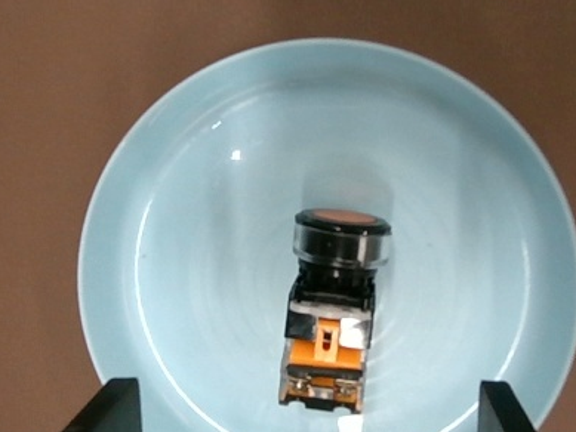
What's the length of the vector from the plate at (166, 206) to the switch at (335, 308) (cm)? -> 7.9
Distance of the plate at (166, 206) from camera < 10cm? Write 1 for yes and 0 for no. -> 0
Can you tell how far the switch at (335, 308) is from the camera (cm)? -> 19.5
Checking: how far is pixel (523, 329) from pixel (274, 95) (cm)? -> 12.9
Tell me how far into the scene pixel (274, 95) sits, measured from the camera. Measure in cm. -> 21.2
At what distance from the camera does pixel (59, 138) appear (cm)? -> 23.7
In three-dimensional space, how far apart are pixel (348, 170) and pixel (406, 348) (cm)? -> 7.4
